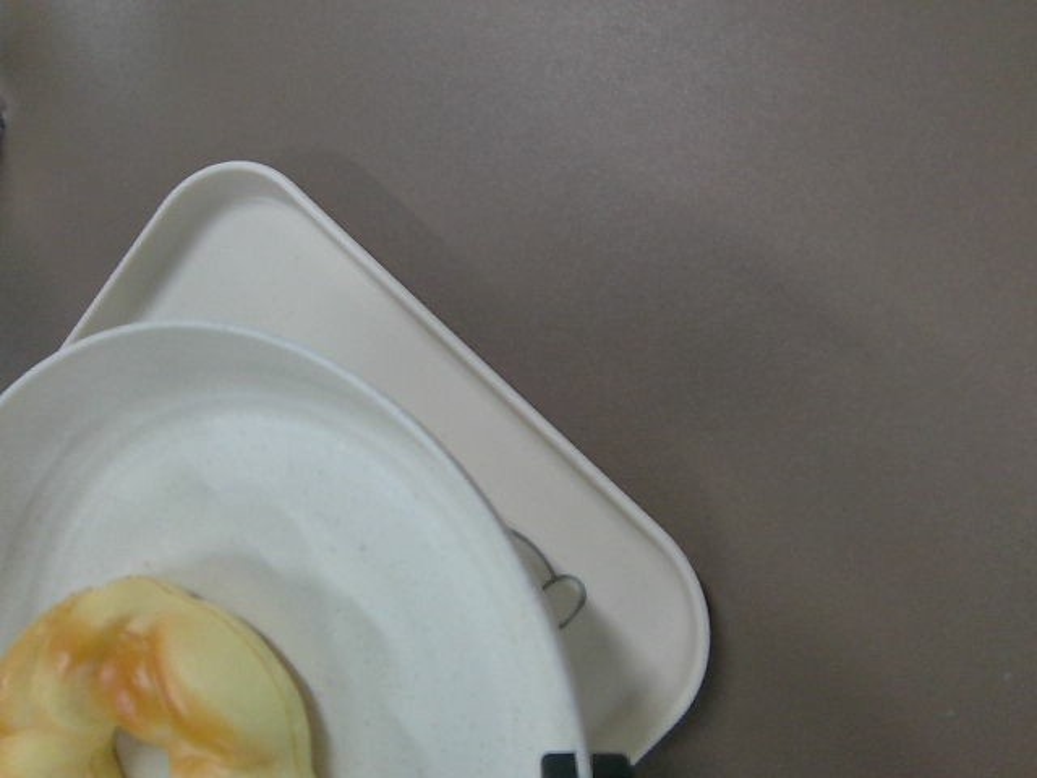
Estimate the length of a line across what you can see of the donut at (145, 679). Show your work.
Physical size ≈ 4.2 cm
Opposite edges: (158, 581), (158, 748)
Size in pixels = 748 - 581 = 167 px
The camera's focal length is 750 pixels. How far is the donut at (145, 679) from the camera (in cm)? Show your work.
Distance from the camera = focal length * physical size / size in pixels = 750 * 4.2 / 167 = 18.9 cm
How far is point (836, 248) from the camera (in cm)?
20.0
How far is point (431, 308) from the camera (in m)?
0.24
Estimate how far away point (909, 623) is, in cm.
19.1
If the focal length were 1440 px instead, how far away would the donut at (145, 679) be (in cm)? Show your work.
Distance from the camera = focal length * physical size / size in pixels = 1440 * 4.2 / 167 = 36.2 cm
